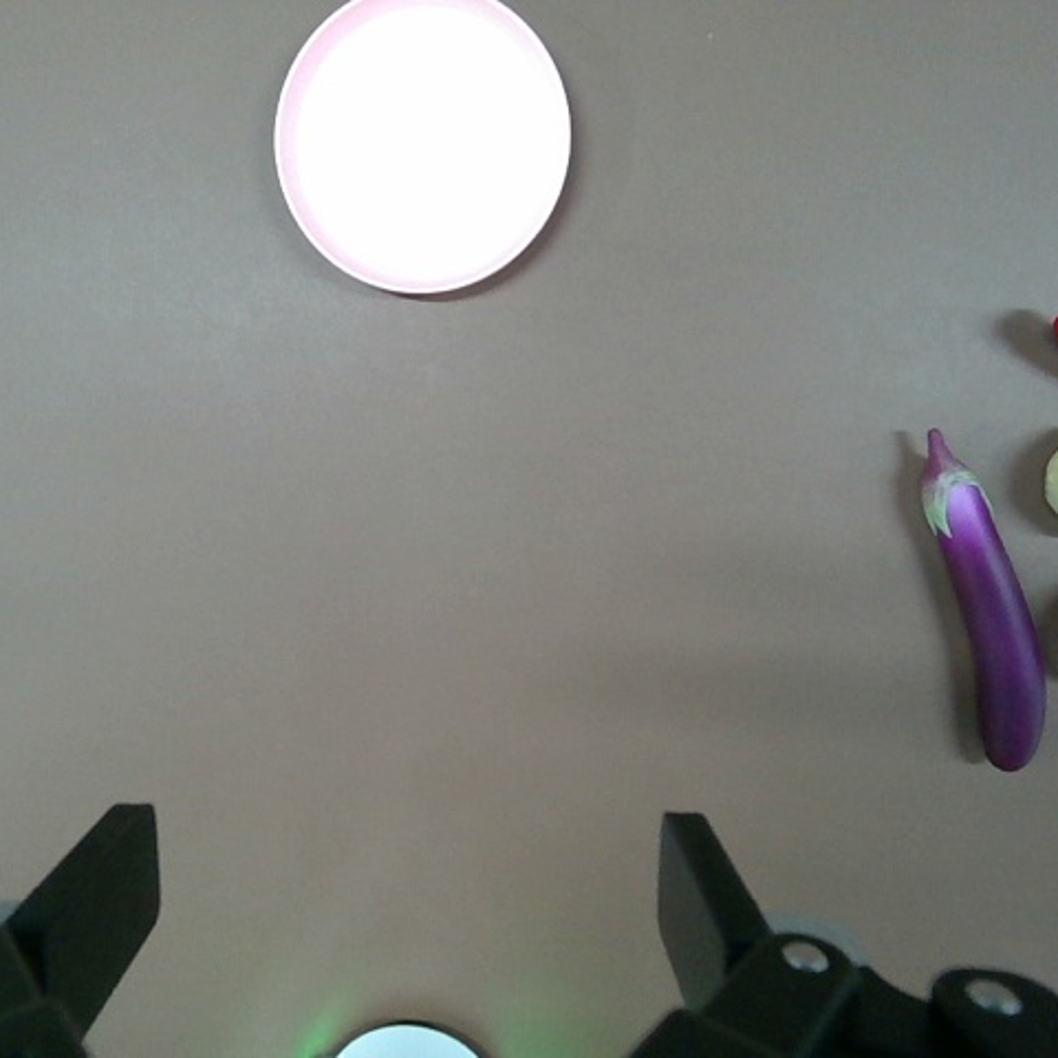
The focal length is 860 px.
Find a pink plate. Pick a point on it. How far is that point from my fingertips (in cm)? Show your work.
Where the fingertips would meet: at (409, 861), depth ≈ 16.4 cm
Pink plate: at (424, 139), depth ≈ 58.3 cm
Ahead = object depth - fingertip depth = 58.3 - 16.4 = 41.9 cm
Right of the fingertips ≈ -1.6 cm
Down from the fingertips ≈ -33.5 cm
Straight-line distance = √(ahead² + right² + down²) = √(41.9² + (-1.6)² + (-33.5)²) = 53.7 cm
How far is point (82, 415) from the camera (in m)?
0.637
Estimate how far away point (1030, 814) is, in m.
0.631
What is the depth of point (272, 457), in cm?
63.1
